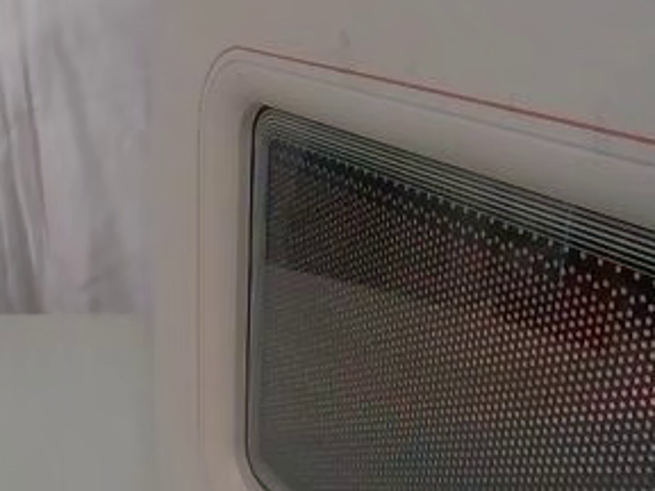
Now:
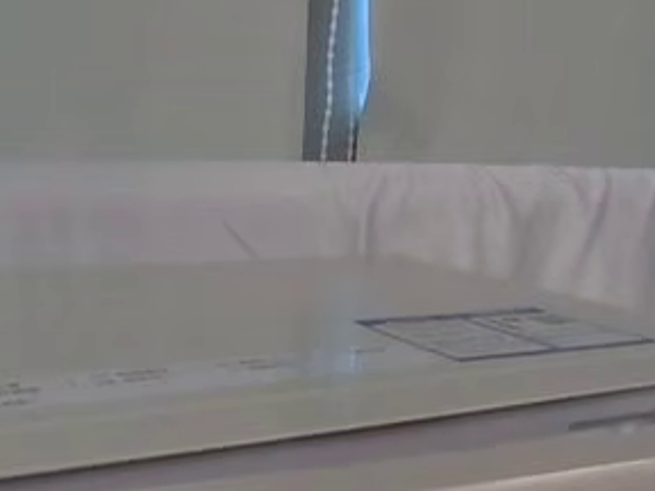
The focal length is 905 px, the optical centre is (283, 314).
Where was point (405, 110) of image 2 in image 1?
out of view
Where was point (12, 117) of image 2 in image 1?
out of view
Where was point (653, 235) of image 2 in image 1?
out of view
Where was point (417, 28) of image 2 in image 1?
out of view
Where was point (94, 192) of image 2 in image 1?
out of view
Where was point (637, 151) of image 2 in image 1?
out of view
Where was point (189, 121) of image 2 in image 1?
out of view
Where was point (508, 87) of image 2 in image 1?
out of view
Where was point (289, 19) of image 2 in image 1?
out of view
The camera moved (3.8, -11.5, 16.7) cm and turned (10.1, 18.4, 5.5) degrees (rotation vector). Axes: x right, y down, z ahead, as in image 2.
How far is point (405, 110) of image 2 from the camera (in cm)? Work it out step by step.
In image 1: out of view, so can't triangulate
Depth by eye ≈ 86.4 cm
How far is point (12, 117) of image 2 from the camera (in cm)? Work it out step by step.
In image 1: out of view, so can't triangulate
Depth by eye ≈ 72.6 cm
